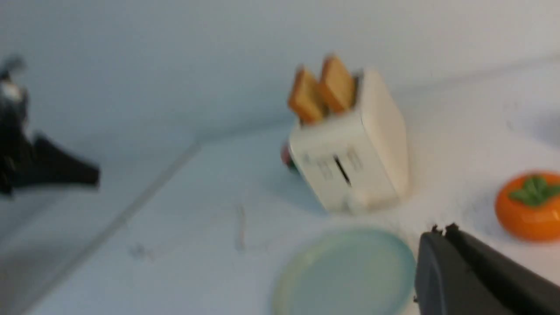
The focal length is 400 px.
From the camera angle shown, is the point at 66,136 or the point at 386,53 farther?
the point at 66,136

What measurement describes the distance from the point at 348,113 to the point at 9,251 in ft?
3.95

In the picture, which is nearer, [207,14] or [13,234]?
[207,14]

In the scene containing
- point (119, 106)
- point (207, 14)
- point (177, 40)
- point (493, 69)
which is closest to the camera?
point (493, 69)

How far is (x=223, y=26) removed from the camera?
94.4cm

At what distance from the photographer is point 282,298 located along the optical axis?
1.754ft

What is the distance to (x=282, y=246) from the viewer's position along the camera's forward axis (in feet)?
2.08

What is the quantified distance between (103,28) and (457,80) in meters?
0.90

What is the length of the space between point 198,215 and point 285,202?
25.7 centimetres

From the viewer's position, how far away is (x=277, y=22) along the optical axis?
883 mm

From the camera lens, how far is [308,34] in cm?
87.4

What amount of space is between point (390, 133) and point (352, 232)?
5.92 inches

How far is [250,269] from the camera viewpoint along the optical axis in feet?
2.06

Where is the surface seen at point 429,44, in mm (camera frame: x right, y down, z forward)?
(276, -236, 781)

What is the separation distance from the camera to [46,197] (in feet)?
4.61

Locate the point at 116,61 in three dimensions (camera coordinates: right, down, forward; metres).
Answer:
(-0.492, -0.295, 1.143)

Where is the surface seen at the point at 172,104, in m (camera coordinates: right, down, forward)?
(-0.347, -0.180, 1.189)

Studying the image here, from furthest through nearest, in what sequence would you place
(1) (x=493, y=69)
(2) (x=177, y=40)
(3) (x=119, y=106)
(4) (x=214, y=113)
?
(3) (x=119, y=106), (4) (x=214, y=113), (2) (x=177, y=40), (1) (x=493, y=69)

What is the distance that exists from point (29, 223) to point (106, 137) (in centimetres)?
37.6

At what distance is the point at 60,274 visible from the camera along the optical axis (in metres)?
0.96

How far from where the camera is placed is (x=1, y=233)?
1.27m

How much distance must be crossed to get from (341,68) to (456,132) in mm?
221

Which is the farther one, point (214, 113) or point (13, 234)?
point (13, 234)
